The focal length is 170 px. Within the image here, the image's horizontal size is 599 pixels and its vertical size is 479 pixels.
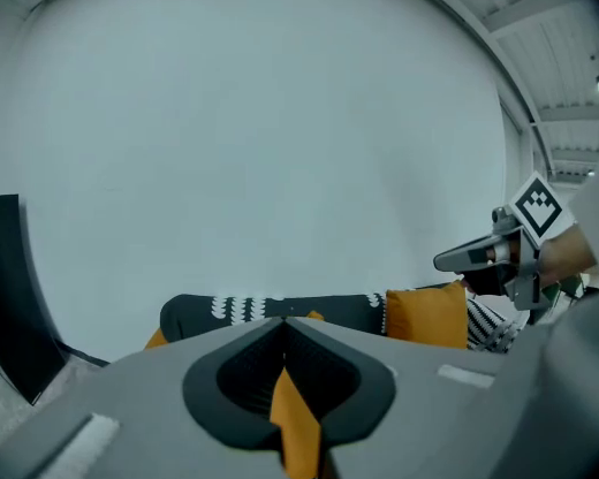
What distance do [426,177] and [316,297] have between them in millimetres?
703

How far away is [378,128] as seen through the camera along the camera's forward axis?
56.4 cm

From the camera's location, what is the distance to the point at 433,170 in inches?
26.18

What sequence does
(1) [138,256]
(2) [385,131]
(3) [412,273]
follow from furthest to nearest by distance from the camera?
(3) [412,273]
(2) [385,131]
(1) [138,256]

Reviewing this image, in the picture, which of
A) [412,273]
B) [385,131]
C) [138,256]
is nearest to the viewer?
[138,256]

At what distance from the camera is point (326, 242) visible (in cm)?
60.8

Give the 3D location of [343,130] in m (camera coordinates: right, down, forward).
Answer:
(0.158, -0.377, 0.539)

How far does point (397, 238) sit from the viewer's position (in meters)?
0.685

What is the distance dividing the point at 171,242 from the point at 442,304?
107.6 centimetres

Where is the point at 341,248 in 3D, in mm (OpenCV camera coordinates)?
(154, 32, 628)

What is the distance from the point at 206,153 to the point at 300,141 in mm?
296

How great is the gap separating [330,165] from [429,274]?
0.739 m

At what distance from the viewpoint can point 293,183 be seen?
0.539 m

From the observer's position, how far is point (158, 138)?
404 millimetres

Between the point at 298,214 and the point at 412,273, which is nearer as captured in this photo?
the point at 298,214

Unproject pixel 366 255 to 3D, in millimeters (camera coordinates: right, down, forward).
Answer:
(265, 61, 661)

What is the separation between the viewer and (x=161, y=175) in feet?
1.421

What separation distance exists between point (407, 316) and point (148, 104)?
117.6 centimetres

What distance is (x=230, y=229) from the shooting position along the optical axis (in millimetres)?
523

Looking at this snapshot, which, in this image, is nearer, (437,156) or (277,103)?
(277,103)

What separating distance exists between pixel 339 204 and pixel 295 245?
209 millimetres

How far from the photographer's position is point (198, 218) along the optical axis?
19.33 inches

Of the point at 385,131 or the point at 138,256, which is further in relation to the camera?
the point at 385,131
